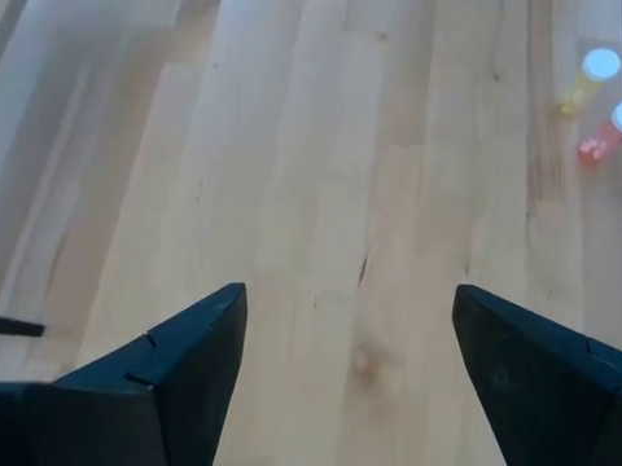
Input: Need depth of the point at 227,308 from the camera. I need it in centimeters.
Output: Roughly 9.2 centimeters.
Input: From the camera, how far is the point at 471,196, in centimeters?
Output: Roughly 38.5 centimeters.
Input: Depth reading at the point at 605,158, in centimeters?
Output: Roughly 38.5 centimeters.
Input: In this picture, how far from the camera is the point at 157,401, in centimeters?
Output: Roughly 6.2 centimeters.
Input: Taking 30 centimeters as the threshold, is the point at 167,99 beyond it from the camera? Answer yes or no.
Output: Yes.
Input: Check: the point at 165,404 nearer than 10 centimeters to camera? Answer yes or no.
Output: Yes.
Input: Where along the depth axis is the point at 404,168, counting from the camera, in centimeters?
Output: Roughly 39.8 centimeters.
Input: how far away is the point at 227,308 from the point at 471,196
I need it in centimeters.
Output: Roughly 33.9 centimeters.
